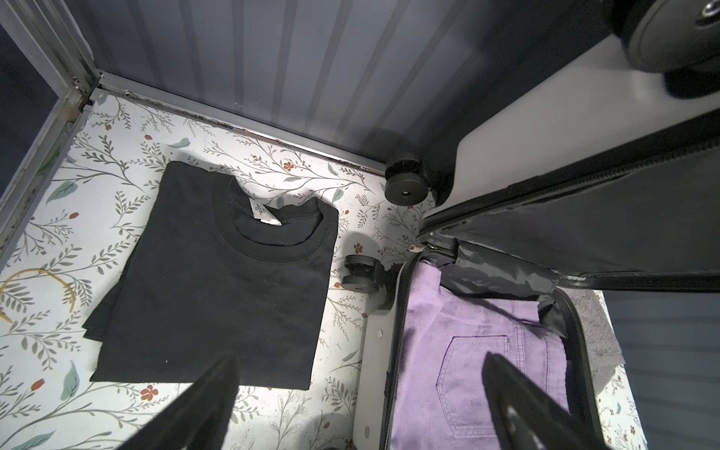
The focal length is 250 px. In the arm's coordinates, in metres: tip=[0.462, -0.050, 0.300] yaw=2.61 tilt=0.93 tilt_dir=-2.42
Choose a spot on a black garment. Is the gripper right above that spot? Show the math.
Black garment: at (221, 288)
Going straight down, the gripper lands at: (277, 351)
Offset right in the image: about -0.076 m
Offset up in the image: about 0.068 m
Image right, in the arm's axes = (cos(yaw), sin(yaw)) = (cos(2.61), sin(2.61)) = (-0.862, 0.507)
Image up, in the arm's axes = (-sin(yaw), cos(yaw)) = (-0.507, -0.862)
Move = offset right * image right + offset up * image up = -0.076 * (-0.862, 0.507) + 0.068 * (-0.507, -0.862) = (0.031, -0.097) m
Goal = tip + move = (0.462, -0.050) + (0.031, -0.097) = (0.493, -0.147) m
Length of the move = sqrt(0.031^2 + (-0.097)^2) = 0.102 m
Lined up (within 0.02 m)? 0.102 >= 0.02, so no
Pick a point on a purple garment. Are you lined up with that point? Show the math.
Purple garment: at (453, 330)
Going straight down, the gripper lands at: (277, 351)
Offset right in the image: about 0.254 m
Offset up in the image: about 0.023 m
Image right, in the arm's axes = (cos(yaw), sin(yaw)) = (cos(2.61), sin(2.61)) = (-0.862, 0.507)
Image up, in the arm's axes = (-sin(yaw), cos(yaw)) = (-0.507, -0.862)
Move = offset right * image right + offset up * image up = 0.254 * (-0.862, 0.507) + 0.023 * (-0.507, -0.862) = (-0.231, 0.109) m
Goal = tip + move = (0.462, -0.050) + (-0.231, 0.109) = (0.231, 0.059) m
Length of the move = sqrt((-0.231)^2 + 0.109^2) = 0.255 m
Lined up (within 0.02 m)? 0.255 >= 0.02, so no
